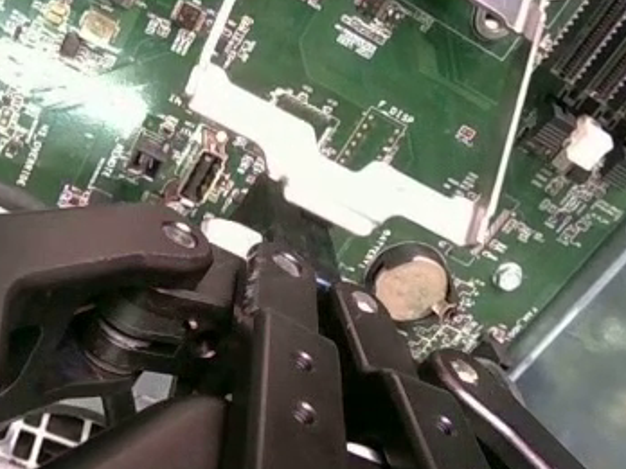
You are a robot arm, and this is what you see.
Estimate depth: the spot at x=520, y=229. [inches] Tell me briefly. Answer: The spot at x=520, y=229 has a depth from the camera of 8 in.
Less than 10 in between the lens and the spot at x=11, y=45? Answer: yep
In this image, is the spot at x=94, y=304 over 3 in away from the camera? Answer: yep
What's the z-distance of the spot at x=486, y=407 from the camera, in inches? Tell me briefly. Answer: From the lens, the spot at x=486, y=407 is about 5 in away.
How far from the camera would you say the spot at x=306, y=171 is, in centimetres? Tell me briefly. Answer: The spot at x=306, y=171 appears at a camera distance of 12 cm.
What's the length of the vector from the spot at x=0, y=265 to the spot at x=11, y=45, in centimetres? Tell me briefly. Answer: distance from the spot at x=0, y=265 to the spot at x=11, y=45 is roughly 9 cm
